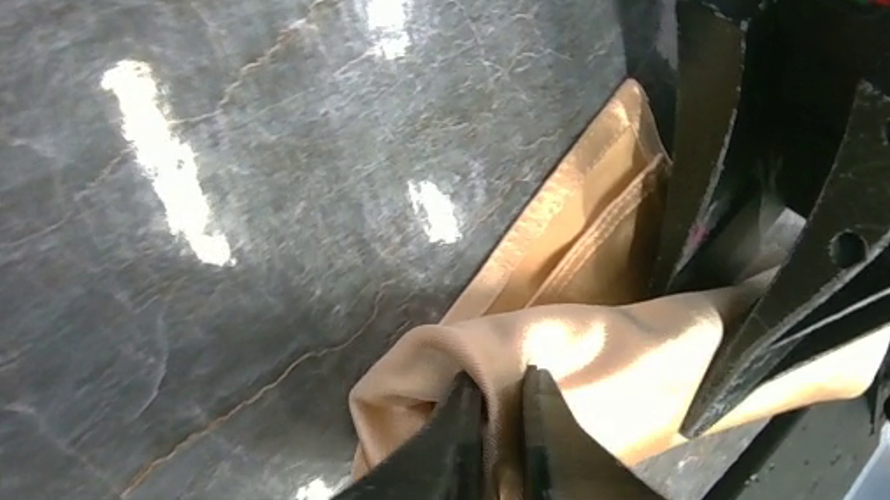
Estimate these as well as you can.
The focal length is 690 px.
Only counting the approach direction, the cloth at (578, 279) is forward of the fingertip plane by 0.048 m.
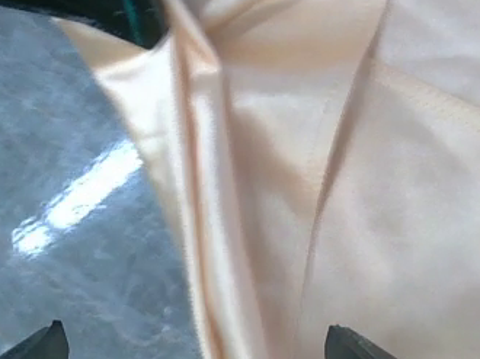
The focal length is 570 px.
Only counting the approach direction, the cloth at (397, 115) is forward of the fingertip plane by 0.103 m.
